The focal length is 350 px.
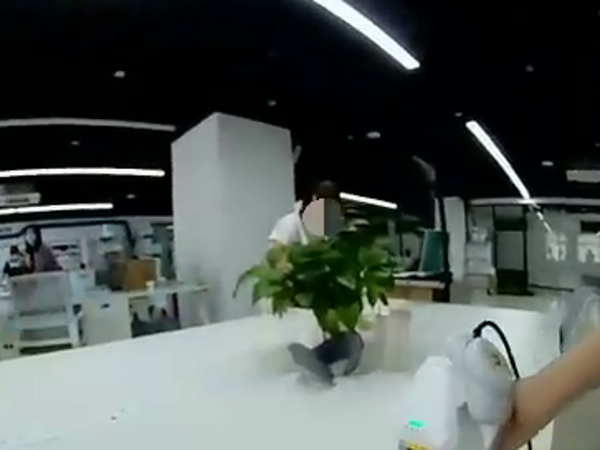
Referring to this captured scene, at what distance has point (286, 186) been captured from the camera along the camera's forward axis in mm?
3646

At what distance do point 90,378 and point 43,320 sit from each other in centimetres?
169.2

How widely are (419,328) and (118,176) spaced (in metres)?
4.73

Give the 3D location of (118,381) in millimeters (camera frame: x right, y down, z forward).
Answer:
(-396, 333, 633)

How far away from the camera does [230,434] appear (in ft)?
1.44

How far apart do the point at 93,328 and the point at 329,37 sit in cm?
285.5

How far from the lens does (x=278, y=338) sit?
103.2cm

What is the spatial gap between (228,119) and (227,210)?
37.21 inches

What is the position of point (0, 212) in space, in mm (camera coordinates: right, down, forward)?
(-4138, -439, 3627)

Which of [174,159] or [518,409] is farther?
[174,159]

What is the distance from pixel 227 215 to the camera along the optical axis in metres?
3.19

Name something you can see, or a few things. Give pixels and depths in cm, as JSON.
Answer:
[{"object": "potted plant", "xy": [329, 288], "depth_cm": 75.2}]

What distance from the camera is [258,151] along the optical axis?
3.50 meters

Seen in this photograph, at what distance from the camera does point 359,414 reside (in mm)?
505

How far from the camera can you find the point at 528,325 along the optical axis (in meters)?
1.06

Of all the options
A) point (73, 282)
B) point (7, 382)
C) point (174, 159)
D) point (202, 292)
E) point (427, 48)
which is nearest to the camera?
point (7, 382)

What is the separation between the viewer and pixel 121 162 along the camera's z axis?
170.44 inches
